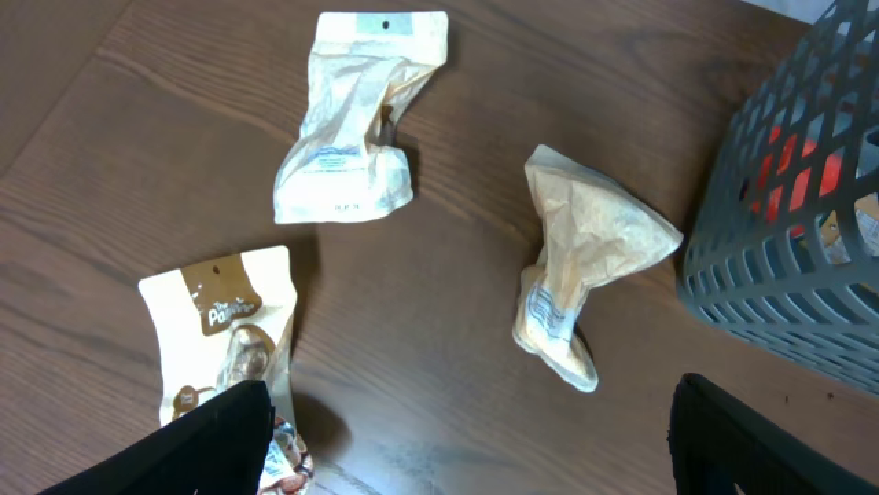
- To find the tan packet at column 221, row 301 in the image after spotting the cream packet at column 609, row 238, should I look right or left? Return JSON.
- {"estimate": "left"}
- Suppose a straight sweep across the picture passes the tan packet at column 221, row 301 and then the cream packet at column 609, row 238. Does it end on the left or right side? Return JSON.
- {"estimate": "right"}
